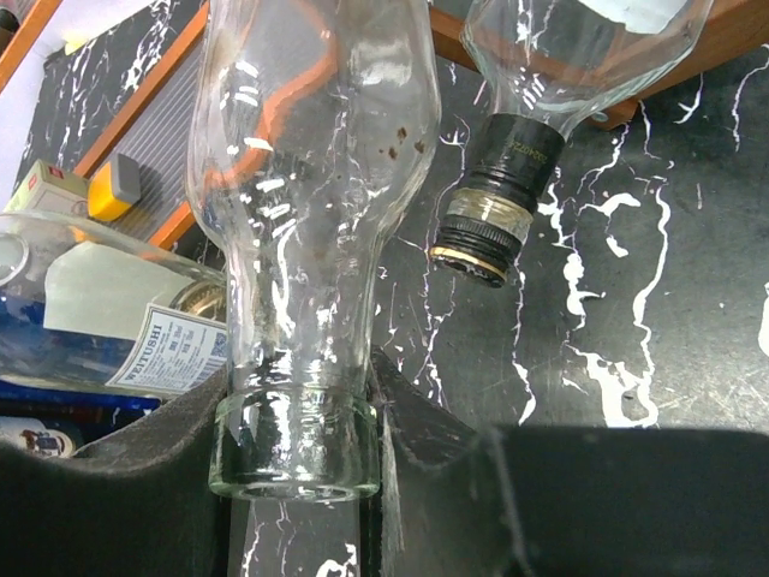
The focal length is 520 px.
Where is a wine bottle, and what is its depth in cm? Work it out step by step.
Pixel: (64, 305)
Opposite edges: (17, 384), (31, 211)
Size in pixels = √((31 − 17)² + (384 − 211)²) = 174 px
Actual size ≈ 8.5 cm
Distance = focal length × actual size / size in pixels = 520 × 8.5 / 174 = 25.4 cm
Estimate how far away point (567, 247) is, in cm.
23.9
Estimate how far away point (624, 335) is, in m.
0.22
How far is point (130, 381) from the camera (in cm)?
27.5
